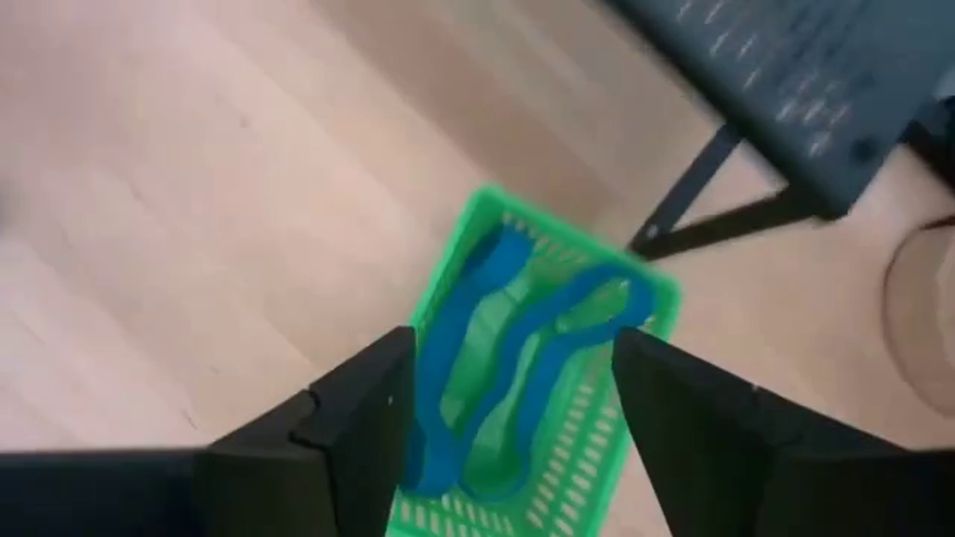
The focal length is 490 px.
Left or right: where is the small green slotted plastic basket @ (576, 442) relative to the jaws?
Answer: Right
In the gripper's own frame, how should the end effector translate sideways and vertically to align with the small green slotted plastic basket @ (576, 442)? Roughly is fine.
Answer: Right 2 inches, then down 4 inches
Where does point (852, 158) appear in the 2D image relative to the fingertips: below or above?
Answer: Above
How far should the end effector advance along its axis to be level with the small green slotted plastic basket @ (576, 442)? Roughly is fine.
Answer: 4 inches
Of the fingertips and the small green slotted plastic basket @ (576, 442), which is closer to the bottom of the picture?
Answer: The small green slotted plastic basket @ (576, 442)
